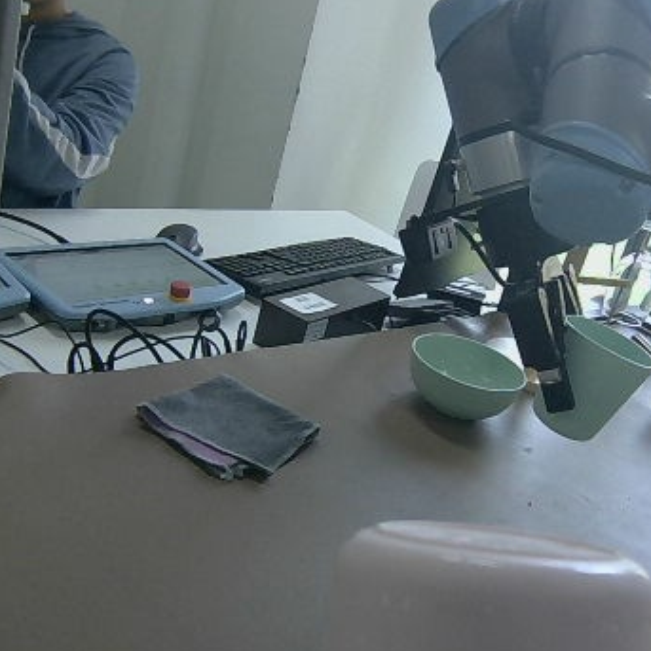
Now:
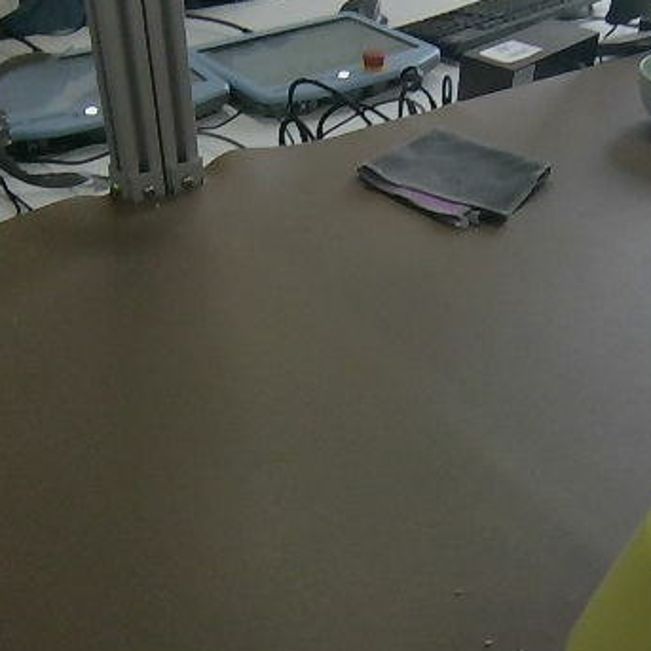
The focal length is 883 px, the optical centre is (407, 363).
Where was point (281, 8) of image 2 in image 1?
[101, 222]
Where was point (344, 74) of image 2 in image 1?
[148, 300]
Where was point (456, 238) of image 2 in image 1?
[218, 489]
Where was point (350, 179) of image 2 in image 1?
[128, 416]
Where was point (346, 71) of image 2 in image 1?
[151, 297]
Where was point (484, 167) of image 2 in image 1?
[259, 421]
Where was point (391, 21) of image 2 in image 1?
[205, 253]
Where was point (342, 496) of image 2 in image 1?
out of view
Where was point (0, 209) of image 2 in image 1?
out of view
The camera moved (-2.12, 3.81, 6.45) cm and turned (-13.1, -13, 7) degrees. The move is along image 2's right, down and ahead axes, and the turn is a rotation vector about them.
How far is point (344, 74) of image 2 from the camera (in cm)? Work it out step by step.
Match in image 1: (148, 300)
Lens distortion: small
Corrected for the turn = (148, 300) rotated by (13.1, 13, -7) degrees = (332, 117)
Parallax in y = 117 − 74 = 43 px
Pixels from centre = 117 − 363 = -246 px
Depth = (focal length × move down − pixels from centre × move ahead) / parallax = (883 × 3.81 − (-246) × 6.45) / 43 = (3364.23 − (-1586.7)) / 43 = 4950.93 / 43 = 115.1 cm
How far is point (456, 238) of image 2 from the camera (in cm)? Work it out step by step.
Match in image 1: (218, 489)
Lens distortion: small
Corrected for the turn = (218, 489) rotated by (13.1, 13, -7) degrees = (426, 295)
Parallax in y = 295 − 238 = 57 px
Pixels from centre = 295 − 363 = -68 px
Depth = (focal length × move down − pixels from centre × move ahead) / parallax = (883 × 3.81 − (-68) × 6.45) / 57 = (3364.23 − (-438.6)) / 57 = 3802.83 / 57 = 66.7 cm
